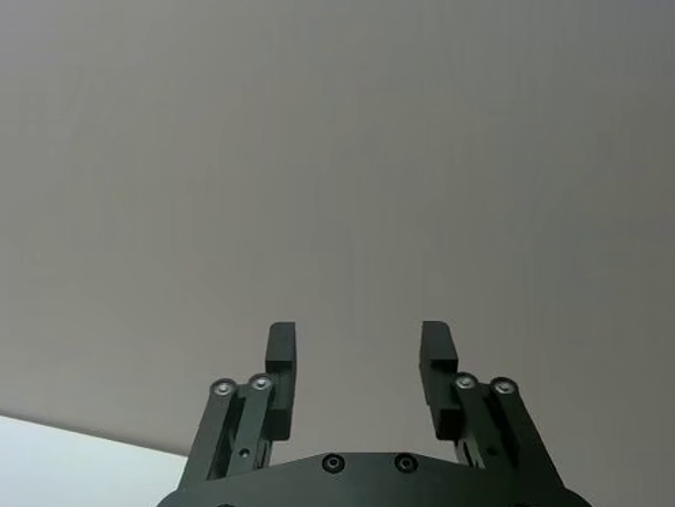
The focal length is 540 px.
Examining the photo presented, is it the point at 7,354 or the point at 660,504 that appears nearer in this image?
the point at 660,504

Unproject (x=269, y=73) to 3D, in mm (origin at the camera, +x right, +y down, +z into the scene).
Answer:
(-41, -109, 319)

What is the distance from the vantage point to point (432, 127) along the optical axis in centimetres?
30.1

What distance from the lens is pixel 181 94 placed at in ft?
1.119

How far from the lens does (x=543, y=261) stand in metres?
0.305

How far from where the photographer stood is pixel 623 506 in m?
0.336

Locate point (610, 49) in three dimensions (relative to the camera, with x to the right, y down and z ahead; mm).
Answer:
(135, -101, 263)

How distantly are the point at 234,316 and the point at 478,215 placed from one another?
0.604 ft

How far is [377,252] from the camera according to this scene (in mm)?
334

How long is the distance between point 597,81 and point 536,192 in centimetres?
6.3

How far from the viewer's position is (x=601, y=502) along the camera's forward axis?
340 mm

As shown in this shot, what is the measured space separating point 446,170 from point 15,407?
44.7cm

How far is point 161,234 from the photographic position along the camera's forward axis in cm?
38.1

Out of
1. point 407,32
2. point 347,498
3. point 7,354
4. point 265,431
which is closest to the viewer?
point 347,498

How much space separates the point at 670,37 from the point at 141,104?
0.307 m

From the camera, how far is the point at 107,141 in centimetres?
37.0

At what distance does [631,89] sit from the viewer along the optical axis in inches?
10.46

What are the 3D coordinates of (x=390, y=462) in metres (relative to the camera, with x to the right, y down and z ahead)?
(0.011, 0.045, 0.117)

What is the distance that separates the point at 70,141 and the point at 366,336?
0.830 feet

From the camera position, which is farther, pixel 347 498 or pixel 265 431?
pixel 265 431

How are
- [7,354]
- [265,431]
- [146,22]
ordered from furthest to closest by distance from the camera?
[7,354], [146,22], [265,431]

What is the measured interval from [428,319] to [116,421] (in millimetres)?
289

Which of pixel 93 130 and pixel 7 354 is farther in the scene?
pixel 7 354
